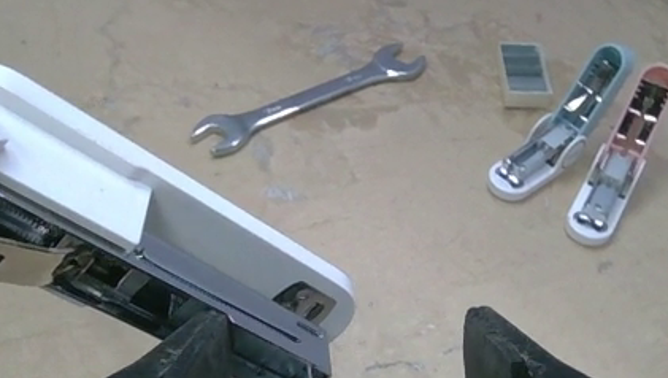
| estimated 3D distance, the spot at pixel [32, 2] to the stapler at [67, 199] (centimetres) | 48.6 |
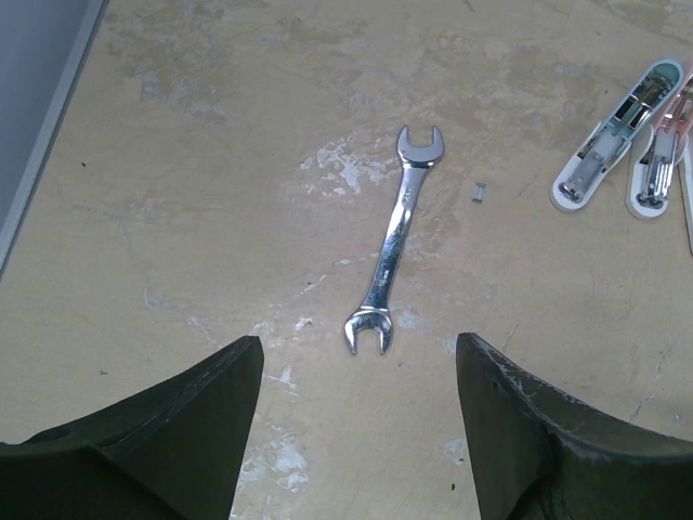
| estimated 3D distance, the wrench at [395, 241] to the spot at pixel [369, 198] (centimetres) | 3.7 |
